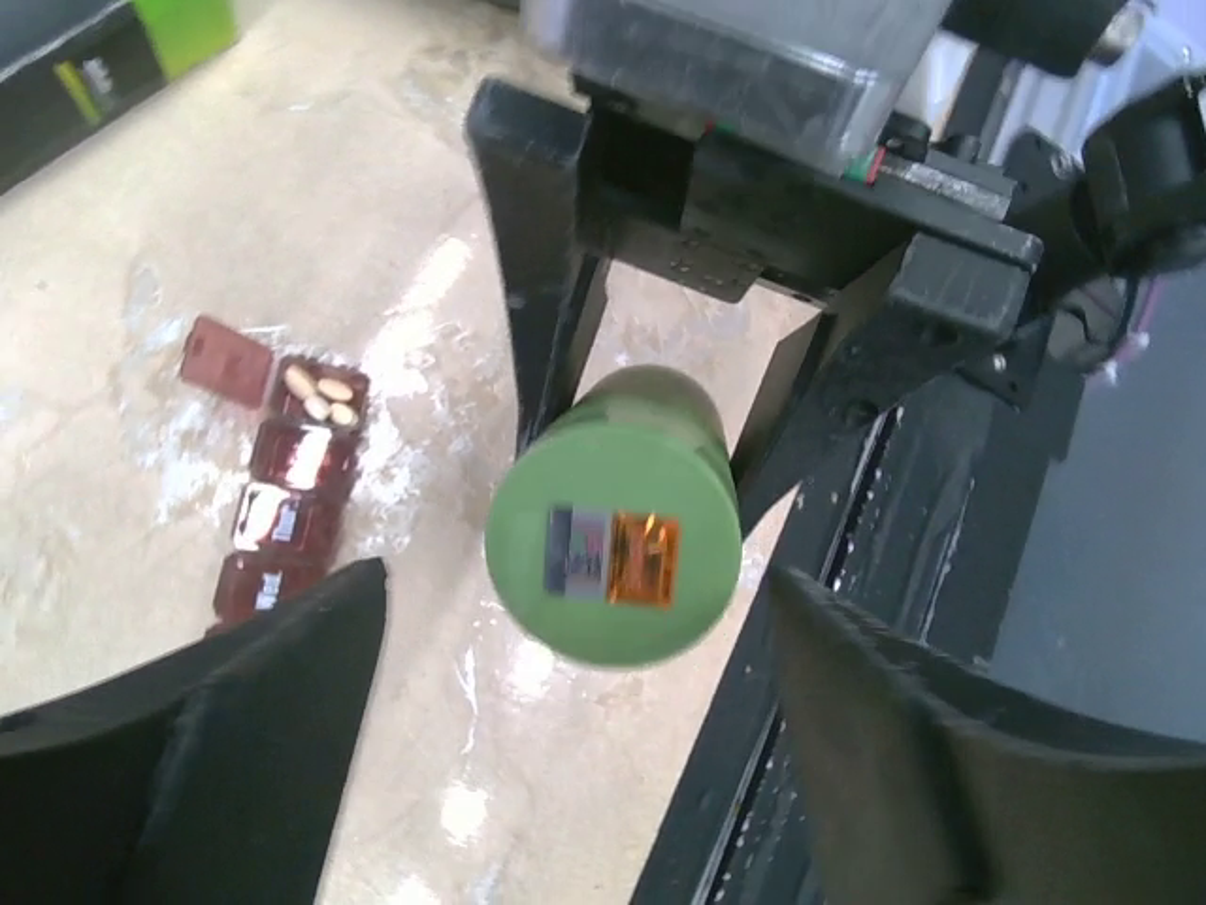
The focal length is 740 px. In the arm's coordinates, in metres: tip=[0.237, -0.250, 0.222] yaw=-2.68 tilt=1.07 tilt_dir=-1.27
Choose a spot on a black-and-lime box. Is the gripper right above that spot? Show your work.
Black-and-lime box: at (81, 61)
Spot straight below the gripper: (574, 579)
Error right in the picture ≈ -0.165 m
Error up in the picture ≈ 0.207 m
Picture right, in the arm's axes = (cos(yaw), sin(yaw)) = (cos(-2.68), sin(-2.68)) = (-0.895, -0.445)
Picture up, in the arm's axes = (-sin(yaw), cos(yaw)) = (0.445, -0.895)
Move = error right × picture right + error up × picture up = -0.165 × (-0.895, -0.445) + 0.207 × (0.445, -0.895) = (0.240, -0.112) m
Target = tip + move = (0.237, -0.250) + (0.240, -0.112) = (0.477, -0.362) m
Distance to move = √(0.240² + (-0.112)²) = 0.265 m
Lined up (within 0.02 m)? 0.265 ≥ 0.02, so no
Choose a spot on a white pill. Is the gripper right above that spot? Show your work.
White pill: at (336, 391)
Spot straight below the gripper: (574, 579)
Error right in the picture ≈ -0.063 m
Error up in the picture ≈ 0.088 m
Picture right, in the arm's axes = (cos(yaw), sin(yaw)) = (cos(-2.68), sin(-2.68)) = (-0.895, -0.445)
Picture up, in the arm's axes = (-sin(yaw), cos(yaw)) = (0.445, -0.895)
Move = error right × picture right + error up × picture up = -0.063 × (-0.895, -0.445) + 0.088 × (0.445, -0.895) = (0.096, -0.051) m
Target = tip + move = (0.237, -0.250) + (0.096, -0.051) = (0.333, -0.301) m
Distance to move = √(0.096² + (-0.051)²) = 0.109 m
Lined up (within 0.02 m)? 0.109 ≥ 0.02, so no
